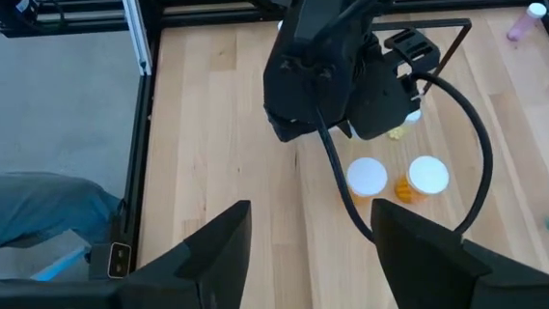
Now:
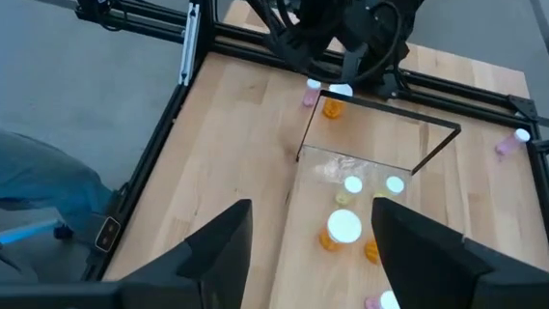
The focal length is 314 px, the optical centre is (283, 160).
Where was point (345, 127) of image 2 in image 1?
hidden
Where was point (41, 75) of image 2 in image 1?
[12, 111]
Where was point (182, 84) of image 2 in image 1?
[145, 74]
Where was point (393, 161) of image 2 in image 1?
hidden
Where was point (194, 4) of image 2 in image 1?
out of view
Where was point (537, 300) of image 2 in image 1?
on the gripper
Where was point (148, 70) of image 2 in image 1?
[116, 70]
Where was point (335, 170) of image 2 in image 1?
hidden
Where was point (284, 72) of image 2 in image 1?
[250, 25]
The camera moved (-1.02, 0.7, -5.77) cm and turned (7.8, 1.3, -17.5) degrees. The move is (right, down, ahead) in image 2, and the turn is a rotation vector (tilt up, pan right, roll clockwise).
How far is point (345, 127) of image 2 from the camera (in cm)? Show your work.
Match in image 1: hidden, so can't triangulate
Depth ~ 62.7 cm
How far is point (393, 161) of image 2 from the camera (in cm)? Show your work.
Match in image 1: hidden, so can't triangulate
Depth ~ 60.3 cm
